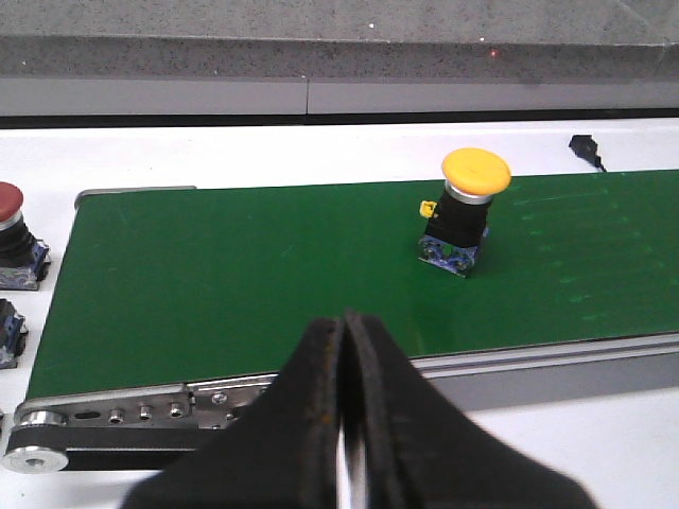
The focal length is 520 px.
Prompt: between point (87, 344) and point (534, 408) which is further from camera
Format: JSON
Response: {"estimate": "point (534, 408)"}

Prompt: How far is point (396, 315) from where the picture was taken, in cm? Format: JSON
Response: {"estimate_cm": 30.9}

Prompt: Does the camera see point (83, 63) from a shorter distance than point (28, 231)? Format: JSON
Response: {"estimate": false}

